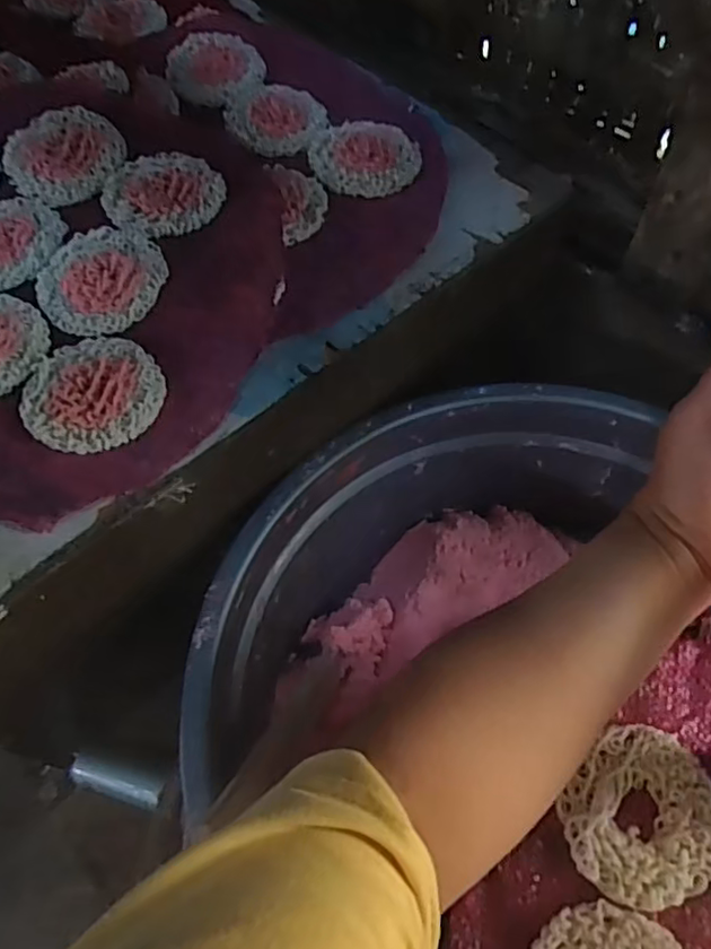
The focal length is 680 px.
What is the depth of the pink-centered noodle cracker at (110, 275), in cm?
43.2
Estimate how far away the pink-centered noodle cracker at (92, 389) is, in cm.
39.2
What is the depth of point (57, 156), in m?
0.48
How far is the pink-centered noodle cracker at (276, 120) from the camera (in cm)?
52.8
